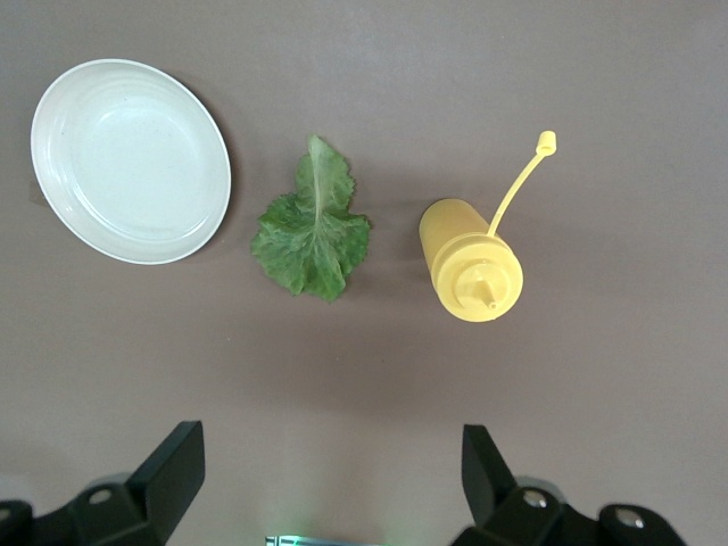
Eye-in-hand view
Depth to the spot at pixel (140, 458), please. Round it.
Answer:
The camera is 60 centimeters from the spot at pixel (140, 458).
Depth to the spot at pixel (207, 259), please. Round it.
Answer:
The camera is 49 centimeters from the spot at pixel (207, 259).
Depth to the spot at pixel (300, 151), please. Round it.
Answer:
The camera is 45 centimeters from the spot at pixel (300, 151).
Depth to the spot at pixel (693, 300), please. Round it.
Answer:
The camera is 49 centimeters from the spot at pixel (693, 300).
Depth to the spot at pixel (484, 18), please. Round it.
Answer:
The camera is 40 centimeters from the spot at pixel (484, 18).
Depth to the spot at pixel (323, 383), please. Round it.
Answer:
The camera is 54 centimeters from the spot at pixel (323, 383).
